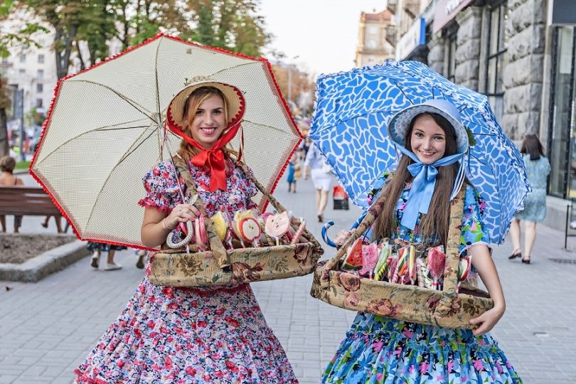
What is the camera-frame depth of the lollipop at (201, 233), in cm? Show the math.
Edge pixels: (198, 216), (203, 248)
Actual size across the view ≈ 13.3 cm
Size in pixels = √((203 − 198)² + (248 − 216)²) = 32 px
Focal length ≈ 760 px
Distance = focal length × actual size ÷ size in pixels = 760 × 13.3 ÷ 32 = 315.9 cm
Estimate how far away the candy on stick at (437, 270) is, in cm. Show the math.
Edge pixels: (437, 246), (437, 288)
Actual size across the view ≈ 16.0 cm
Size in pixels = 288 − 246 = 42 px
Distance = focal length × actual size ÷ size in pixels = 760 × 16.0 ÷ 42 = 289.5 cm
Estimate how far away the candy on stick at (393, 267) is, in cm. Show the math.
Edge pixels: (392, 256), (393, 283)
Actual size across the view ≈ 10.5 cm
Size in pixels = √((393 − 392)² + (283 − 256)²) = 27 px
Distance = focal length × actual size ÷ size in pixels = 760 × 10.5 ÷ 27 = 295.6 cm
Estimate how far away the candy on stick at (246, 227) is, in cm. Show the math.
Edge pixels: (248, 209), (248, 243)
Actual size across the view ≈ 13.8 cm
Size in pixels = 243 − 209 = 34 px
Distance = focal length × actual size ÷ size in pixels = 760 × 13.8 ÷ 34 = 308.5 cm
